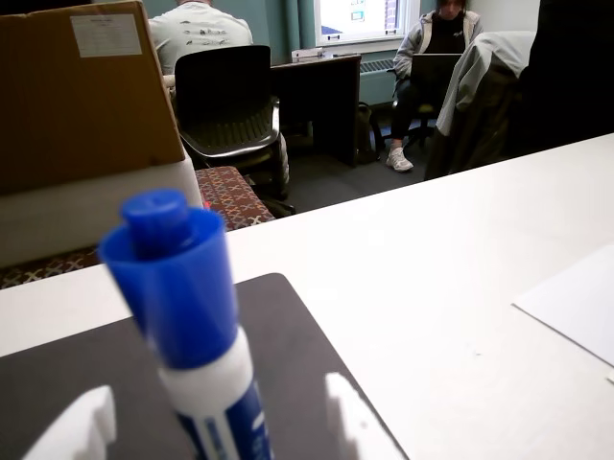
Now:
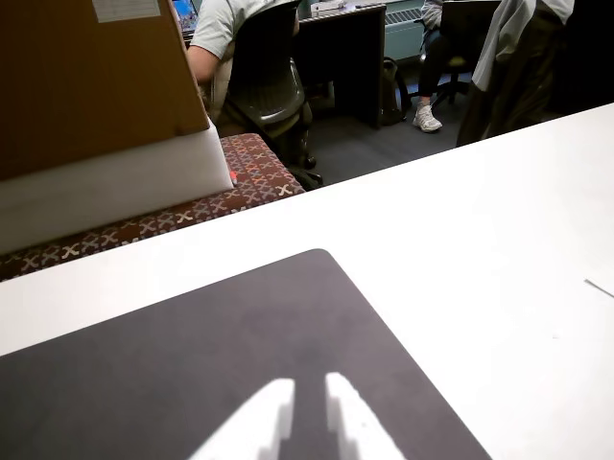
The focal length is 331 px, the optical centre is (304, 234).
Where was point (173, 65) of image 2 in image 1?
[151, 100]
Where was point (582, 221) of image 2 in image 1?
[514, 251]
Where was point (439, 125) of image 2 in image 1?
[411, 165]
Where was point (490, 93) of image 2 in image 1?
[452, 138]
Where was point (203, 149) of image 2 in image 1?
[178, 179]
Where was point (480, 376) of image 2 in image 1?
[410, 388]
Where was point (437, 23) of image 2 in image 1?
[408, 73]
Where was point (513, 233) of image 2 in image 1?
[452, 261]
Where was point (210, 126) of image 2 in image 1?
[186, 158]
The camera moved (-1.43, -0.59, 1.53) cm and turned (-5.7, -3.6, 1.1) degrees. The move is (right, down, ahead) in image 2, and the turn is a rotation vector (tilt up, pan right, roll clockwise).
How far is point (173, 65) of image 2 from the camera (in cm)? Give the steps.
Same point in image 1: (151, 100)
Lens distortion: small
Without the rotation = (151, 100) rotated by (5.7, 3.6, -1.1) degrees = (166, 67)
Disparity in x = 166 - 173 = -7 px, too small to triangulate
Depth by eye ≈ 48.3 cm
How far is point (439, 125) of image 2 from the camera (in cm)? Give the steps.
Same point in image 1: (411, 165)
Lens distortion: small
Without the rotation = (411, 165) rotated by (5.7, 3.6, -1.1) degrees = (436, 125)
Disparity in x = 436 - 439 = -3 px, too small to triangulate
Depth by eye ≈ 217.7 cm
